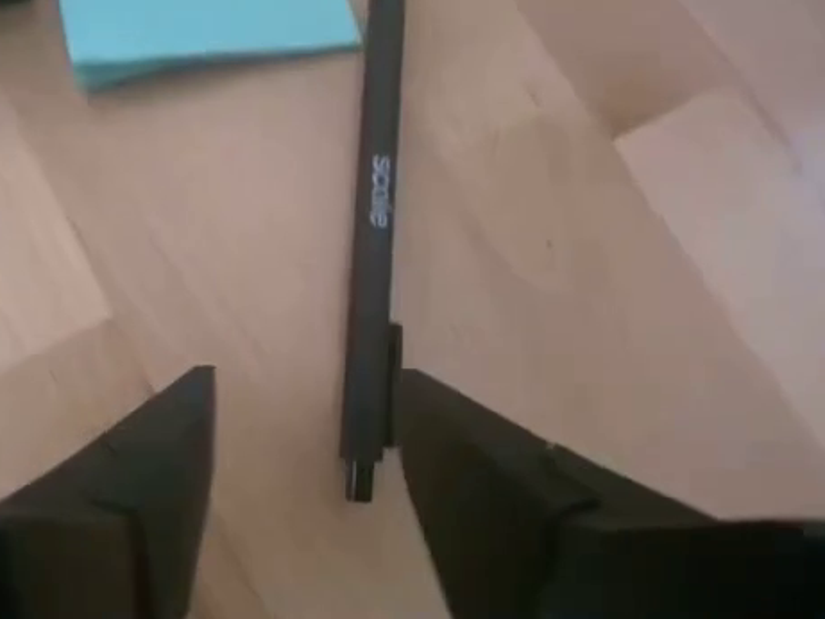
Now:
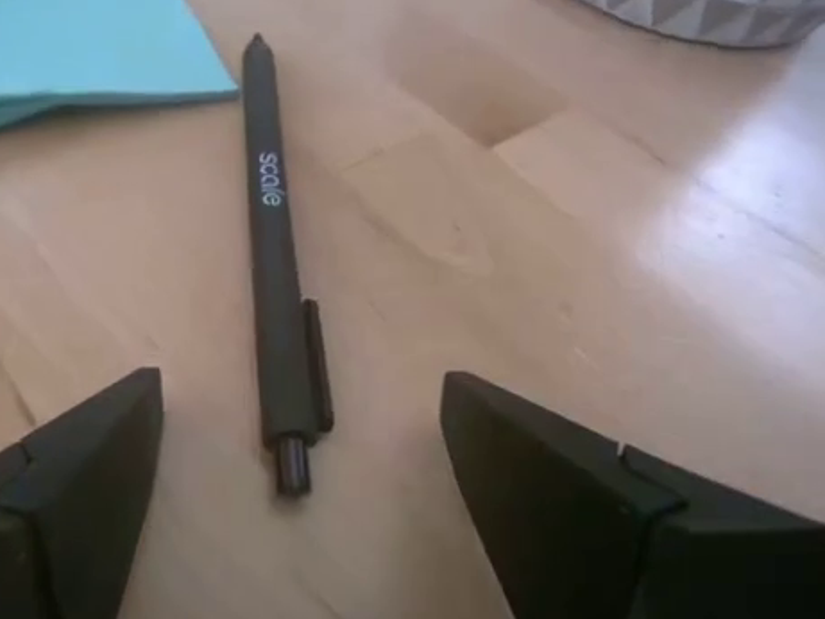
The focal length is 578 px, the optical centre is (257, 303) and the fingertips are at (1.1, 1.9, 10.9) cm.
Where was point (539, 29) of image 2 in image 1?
out of view
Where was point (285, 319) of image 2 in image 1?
[372, 340]
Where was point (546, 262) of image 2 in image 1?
[625, 290]
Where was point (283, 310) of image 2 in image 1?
[371, 332]
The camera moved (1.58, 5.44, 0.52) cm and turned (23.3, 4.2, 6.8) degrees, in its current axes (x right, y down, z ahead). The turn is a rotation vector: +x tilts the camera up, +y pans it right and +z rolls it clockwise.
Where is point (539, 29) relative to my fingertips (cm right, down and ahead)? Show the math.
Same point in image 1: out of view, so can't triangulate
Depth ≈ 20.3 cm
Right of the camera ≈ 10.0 cm
Down from the camera ≈ -9.8 cm
From the fingertips = (right, down, depth) - fingertips = (10.0, -9.8, 20.3) - (1.1, 1.9, 10.9) = (8.9, -11.7, 9.4) cm
Would the fingertips close on that exact spot? no
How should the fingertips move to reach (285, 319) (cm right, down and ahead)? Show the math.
Same point in image 1: (372, 340)
Lens distortion: small
With the camera's turn undone = (372, 340) rotated by (-23.3, -4.2, -6.8) degrees = (357, 581)
Shift in y = 581 - 319 = 262 px
Pixels from centre = 581 - 303 = 278 px
Depth = (focal length × move down - pixels from centre × move ahead) / shift = (578 × 5.44 - 278 × 0.52) / 262 = (3144.32 - 144.56) / 262 = 2999.76 / 262 = 11.4 cm
Right of the camera = (x - centre x) × depth / focal length = (285 - 257) × 11.4 / 578 = 0.6 cm
Down from the camera = (y - centre y) × depth / focal length = (319 - 303) × 11.4 / 578 = 0.3 cm
From the fingertips = (right, down, depth) - fingertips = (0.6, 0.3, 11.4) - (1.1, 1.9, 10.9) = (-0.5, -1.6, 0.5) cm
Would the fingertips close on that exact spot? maybe
